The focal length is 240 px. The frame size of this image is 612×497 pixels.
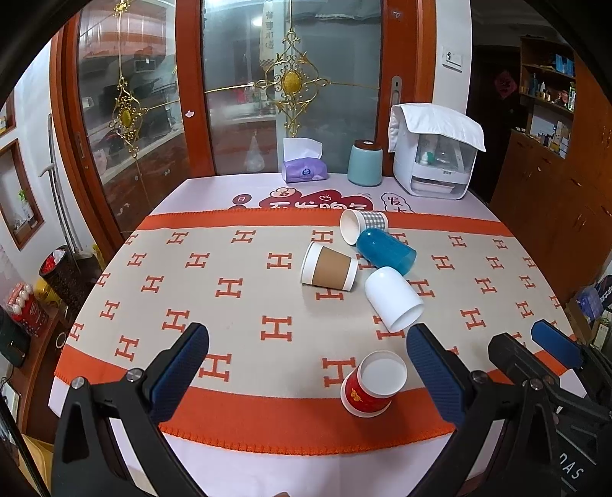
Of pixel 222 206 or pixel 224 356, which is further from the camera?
pixel 222 206

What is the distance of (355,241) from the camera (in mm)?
467

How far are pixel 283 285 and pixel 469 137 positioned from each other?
2.227 feet

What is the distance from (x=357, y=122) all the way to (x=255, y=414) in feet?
2.77

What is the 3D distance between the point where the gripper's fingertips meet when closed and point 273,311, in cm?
24.3

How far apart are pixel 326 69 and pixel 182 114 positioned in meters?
0.51

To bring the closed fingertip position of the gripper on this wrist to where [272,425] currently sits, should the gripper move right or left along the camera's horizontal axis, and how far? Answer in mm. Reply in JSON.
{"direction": "left", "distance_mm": 39}

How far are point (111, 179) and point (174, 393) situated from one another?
4.315ft

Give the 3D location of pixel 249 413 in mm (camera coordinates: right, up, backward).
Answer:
(-69, -192, -243)

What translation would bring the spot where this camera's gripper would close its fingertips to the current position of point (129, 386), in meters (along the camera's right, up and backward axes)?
(-0.061, -0.009, 0.074)

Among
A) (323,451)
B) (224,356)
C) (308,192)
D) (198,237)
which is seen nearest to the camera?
(323,451)

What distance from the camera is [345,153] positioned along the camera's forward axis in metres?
0.78

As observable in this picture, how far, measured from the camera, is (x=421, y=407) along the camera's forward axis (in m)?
0.24

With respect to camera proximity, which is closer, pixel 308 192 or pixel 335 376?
pixel 335 376

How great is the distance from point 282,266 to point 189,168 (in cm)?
63.3

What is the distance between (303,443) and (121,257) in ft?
1.84

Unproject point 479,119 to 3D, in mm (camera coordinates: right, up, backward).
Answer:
(2006, 1619, -1785)

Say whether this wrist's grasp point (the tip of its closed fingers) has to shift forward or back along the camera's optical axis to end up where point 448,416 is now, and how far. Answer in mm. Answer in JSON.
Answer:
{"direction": "back", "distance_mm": 70}

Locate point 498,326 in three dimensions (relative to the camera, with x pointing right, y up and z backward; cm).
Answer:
(36.1, -12.5, -31.7)

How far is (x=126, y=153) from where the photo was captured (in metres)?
0.78

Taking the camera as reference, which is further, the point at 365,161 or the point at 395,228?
the point at 365,161

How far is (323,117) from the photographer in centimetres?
69.5

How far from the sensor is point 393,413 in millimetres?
239

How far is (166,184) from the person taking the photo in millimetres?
911

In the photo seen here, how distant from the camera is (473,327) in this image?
0.32 metres

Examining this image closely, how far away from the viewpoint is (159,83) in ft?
1.89

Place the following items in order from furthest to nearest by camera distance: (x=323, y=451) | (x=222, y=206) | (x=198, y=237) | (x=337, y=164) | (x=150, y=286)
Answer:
(x=337, y=164) → (x=222, y=206) → (x=198, y=237) → (x=150, y=286) → (x=323, y=451)
